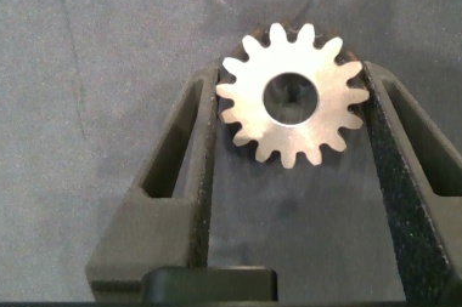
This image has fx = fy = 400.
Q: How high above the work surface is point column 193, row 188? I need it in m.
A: 0.062
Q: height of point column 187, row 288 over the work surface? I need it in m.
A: 0.083
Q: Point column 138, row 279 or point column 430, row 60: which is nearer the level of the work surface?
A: point column 430, row 60
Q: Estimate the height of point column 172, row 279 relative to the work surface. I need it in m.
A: 0.083
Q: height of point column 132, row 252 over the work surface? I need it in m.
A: 0.076
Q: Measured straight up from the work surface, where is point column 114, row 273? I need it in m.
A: 0.080
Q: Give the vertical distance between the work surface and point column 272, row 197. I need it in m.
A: 0.000
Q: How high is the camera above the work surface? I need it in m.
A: 0.128
